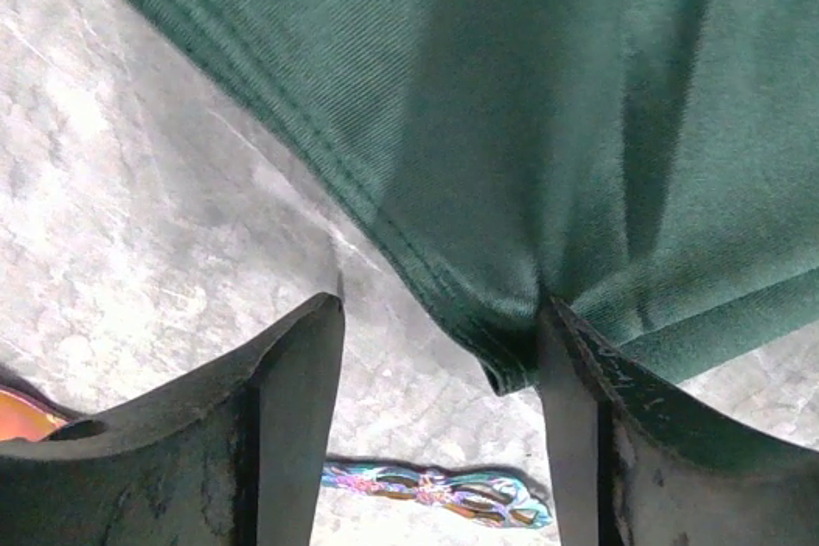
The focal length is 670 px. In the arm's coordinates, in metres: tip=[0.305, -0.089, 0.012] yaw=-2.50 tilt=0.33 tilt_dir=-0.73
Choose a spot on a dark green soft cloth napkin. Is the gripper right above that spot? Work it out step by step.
Dark green soft cloth napkin: at (673, 84)
Going straight down, the gripper lands at: (437, 306)
Error right in the picture ≈ 0.043 m
Error up in the picture ≈ 0.053 m
Picture right, in the arm's axes = (cos(yaw), sin(yaw)) = (cos(-2.50), sin(-2.50)) = (-0.801, -0.598)
Picture up, in the arm's axes = (-sin(yaw), cos(yaw)) = (0.598, -0.801)
Move = error right × picture right + error up × picture up = 0.043 × (-0.801, -0.598) + 0.053 × (0.598, -0.801) = (-0.003, -0.068) m
Goal = tip + move = (0.305, -0.089) + (-0.003, -0.068) = (0.302, -0.157) m
Distance to move = √((-0.003)² + (-0.068)²) = 0.068 m
Lined up (within 0.02 m)? 0.068 ≥ 0.02, so no
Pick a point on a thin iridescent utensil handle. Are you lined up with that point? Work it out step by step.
Thin iridescent utensil handle: at (487, 497)
Going straight down, the gripper lands at: (437, 306)
Error right in the picture ≈ 0.013 m
Error up in the picture ≈ -0.071 m
Picture right, in the arm's axes = (cos(yaw), sin(yaw)) = (cos(-2.50), sin(-2.50)) = (-0.801, -0.598)
Picture up, in the arm's axes = (-sin(yaw), cos(yaw)) = (0.598, -0.801)
Move = error right × picture right + error up × picture up = 0.013 × (-0.801, -0.598) + (-0.071) × (0.598, -0.801) = (-0.053, 0.049) m
Goal = tip + move = (0.305, -0.089) + (-0.053, 0.049) = (0.252, -0.040) m
Distance to move = √((-0.053)² + 0.049²) = 0.072 m
Lined up (within 0.02 m)? 0.072 ≥ 0.02, so no
